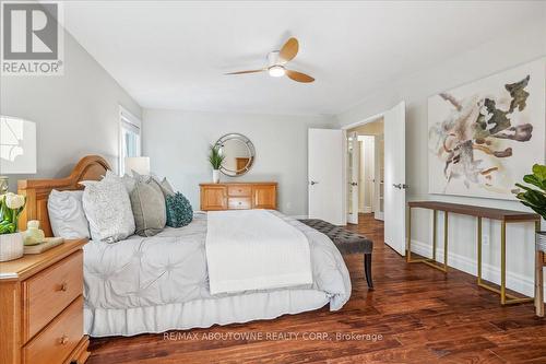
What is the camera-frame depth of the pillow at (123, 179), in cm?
233.3
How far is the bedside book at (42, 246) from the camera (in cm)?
130.8
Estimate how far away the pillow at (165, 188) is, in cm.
281.2
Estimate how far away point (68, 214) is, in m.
1.873
